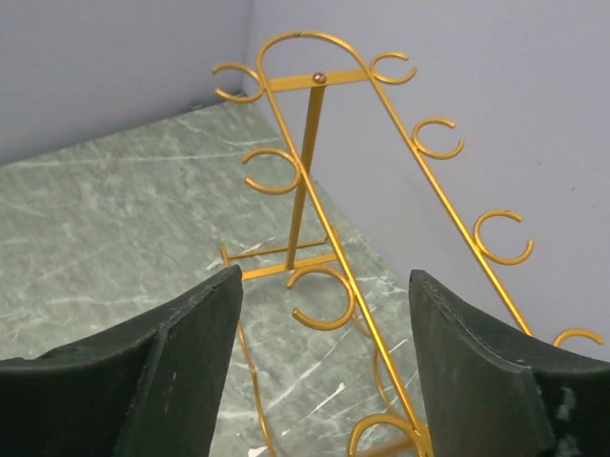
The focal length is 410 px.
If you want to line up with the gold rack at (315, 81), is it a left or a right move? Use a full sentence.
The side of the gripper that the gold rack at (315, 81) is on is the left.
